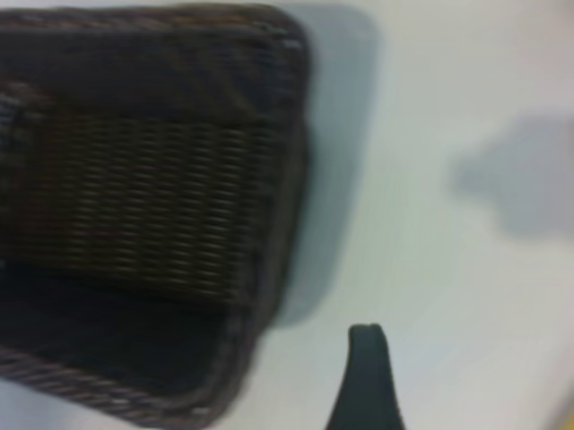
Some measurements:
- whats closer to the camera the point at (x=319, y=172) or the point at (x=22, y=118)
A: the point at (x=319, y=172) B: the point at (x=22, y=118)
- A: the point at (x=319, y=172)
